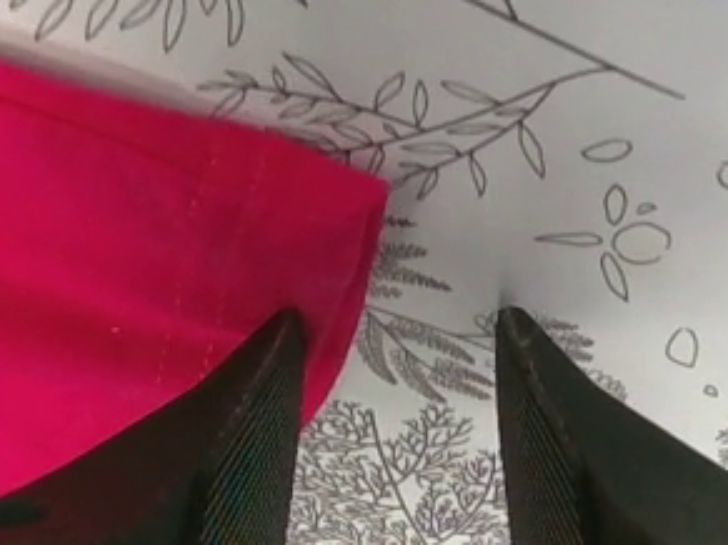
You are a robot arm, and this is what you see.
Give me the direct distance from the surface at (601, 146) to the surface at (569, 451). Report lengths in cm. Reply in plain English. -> A string stretched from the surface at (601, 146) to the surface at (569, 451) would measure 5.1cm.
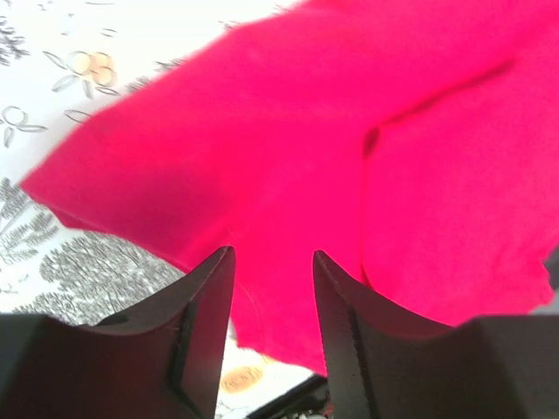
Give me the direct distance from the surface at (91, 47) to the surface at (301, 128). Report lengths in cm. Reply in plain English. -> A string stretched from the surface at (91, 47) to the surface at (301, 128) would measure 9.9cm.
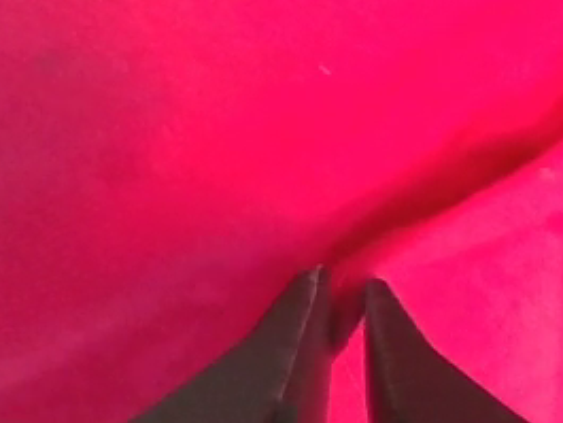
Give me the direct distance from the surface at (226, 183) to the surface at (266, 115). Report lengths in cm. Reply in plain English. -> A string stretched from the surface at (226, 183) to the surface at (266, 115) would measure 1.4cm.
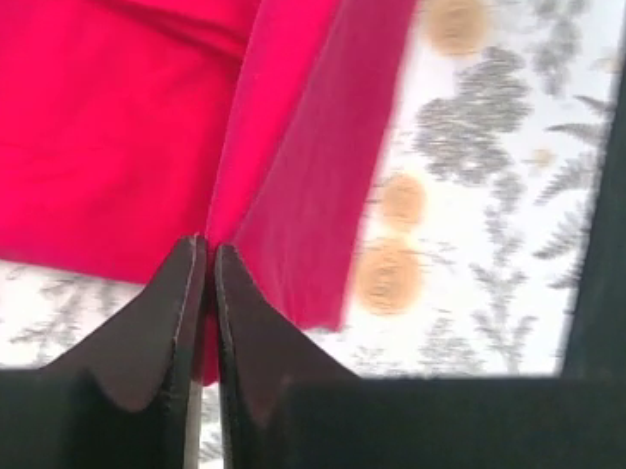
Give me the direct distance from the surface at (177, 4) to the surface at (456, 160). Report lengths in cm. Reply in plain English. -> A string stretched from the surface at (177, 4) to the surface at (456, 160) would measure 17.3cm.
